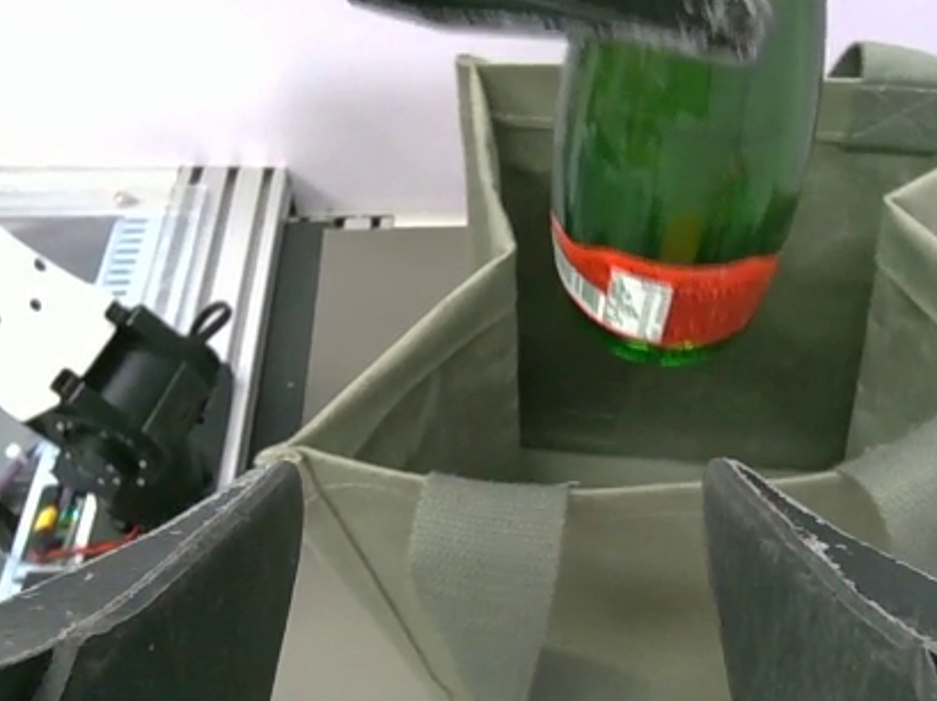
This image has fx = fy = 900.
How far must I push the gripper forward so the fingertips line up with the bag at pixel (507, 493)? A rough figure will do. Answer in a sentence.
Depth-wise, along the approach, the bag at pixel (507, 493) lies in front of the fingers by 5 centimetres.

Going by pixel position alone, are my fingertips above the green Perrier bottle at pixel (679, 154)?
Nope.

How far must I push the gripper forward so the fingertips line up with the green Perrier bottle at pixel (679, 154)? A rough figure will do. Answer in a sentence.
Depth-wise, along the approach, the green Perrier bottle at pixel (679, 154) lies in front of the fingers by 9 centimetres.

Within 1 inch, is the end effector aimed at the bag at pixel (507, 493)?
Nope

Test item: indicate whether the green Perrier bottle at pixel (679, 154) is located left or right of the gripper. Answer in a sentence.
To bring the tool in line with the green Perrier bottle at pixel (679, 154), nudge it right.

